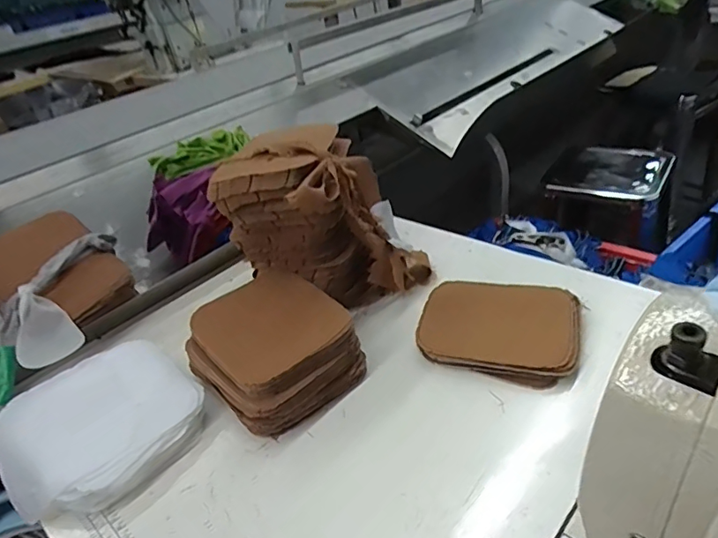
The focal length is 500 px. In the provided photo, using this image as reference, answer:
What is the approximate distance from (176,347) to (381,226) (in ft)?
0.881

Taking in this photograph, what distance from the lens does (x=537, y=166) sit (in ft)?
5.893

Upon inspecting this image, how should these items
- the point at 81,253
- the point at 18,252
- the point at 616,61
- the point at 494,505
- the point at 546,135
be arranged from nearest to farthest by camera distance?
1. the point at 494,505
2. the point at 81,253
3. the point at 18,252
4. the point at 546,135
5. the point at 616,61

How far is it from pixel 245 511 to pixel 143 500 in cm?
9.4

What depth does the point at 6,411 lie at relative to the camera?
0.494 metres

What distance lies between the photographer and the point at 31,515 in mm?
399

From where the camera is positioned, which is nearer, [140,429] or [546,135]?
[140,429]

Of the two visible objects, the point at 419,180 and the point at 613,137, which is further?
the point at 613,137

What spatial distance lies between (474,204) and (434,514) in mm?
1349

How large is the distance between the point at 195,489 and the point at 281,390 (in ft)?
0.334

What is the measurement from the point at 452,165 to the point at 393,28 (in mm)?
458

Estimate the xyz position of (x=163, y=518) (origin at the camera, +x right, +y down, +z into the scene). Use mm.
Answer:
(-150, 192, 388)

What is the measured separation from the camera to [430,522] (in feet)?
1.182

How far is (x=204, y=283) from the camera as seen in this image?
2.211 feet

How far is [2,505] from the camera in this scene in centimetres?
55.5

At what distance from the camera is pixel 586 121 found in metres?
1.854

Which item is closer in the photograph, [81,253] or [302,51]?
[81,253]

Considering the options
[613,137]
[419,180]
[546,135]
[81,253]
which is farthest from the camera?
[613,137]

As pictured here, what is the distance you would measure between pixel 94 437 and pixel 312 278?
0.822 ft

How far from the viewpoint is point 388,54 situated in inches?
55.43

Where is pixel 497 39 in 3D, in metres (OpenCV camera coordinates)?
(0.441, -0.733, 1.610)

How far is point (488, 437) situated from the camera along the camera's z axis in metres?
0.411

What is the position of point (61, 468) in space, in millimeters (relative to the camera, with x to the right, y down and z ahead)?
(-241, 162, 409)
